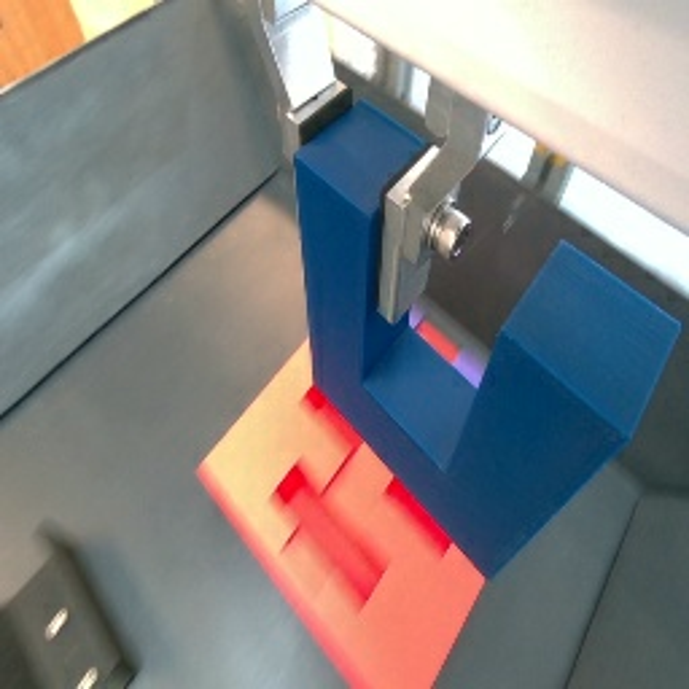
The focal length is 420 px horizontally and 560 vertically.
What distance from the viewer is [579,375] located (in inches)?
3.54

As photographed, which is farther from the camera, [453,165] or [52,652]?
[52,652]

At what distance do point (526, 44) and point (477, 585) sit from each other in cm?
33.1

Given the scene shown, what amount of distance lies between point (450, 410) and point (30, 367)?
1.614 feet

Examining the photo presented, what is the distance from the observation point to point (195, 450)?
439 mm

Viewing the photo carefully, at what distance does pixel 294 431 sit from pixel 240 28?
445 mm

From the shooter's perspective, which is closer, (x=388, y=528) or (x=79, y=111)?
(x=388, y=528)

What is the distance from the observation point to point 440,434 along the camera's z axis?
15.4cm

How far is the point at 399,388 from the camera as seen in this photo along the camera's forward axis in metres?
0.163

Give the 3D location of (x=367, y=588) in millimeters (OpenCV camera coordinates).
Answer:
(27, 159, 364)

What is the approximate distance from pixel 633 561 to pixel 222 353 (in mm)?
438

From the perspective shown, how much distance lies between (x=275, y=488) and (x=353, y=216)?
0.286 meters

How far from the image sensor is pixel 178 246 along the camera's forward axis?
54.4 cm

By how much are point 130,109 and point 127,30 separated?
0.235 ft

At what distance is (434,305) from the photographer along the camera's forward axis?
510 mm

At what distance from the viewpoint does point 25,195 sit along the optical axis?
1.516 feet

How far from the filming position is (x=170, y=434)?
44.7 cm

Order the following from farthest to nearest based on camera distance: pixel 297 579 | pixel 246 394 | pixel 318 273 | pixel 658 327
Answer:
1. pixel 246 394
2. pixel 297 579
3. pixel 318 273
4. pixel 658 327

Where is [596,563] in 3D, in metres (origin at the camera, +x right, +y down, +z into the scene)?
(0.244, 0.155, 0.391)

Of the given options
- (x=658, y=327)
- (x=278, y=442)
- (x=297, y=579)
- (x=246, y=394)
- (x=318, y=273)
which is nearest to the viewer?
(x=658, y=327)

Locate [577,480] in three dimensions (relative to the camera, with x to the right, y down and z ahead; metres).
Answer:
(0.060, 0.025, 0.103)

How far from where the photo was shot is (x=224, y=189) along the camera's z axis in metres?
0.574

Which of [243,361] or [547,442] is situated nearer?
[547,442]
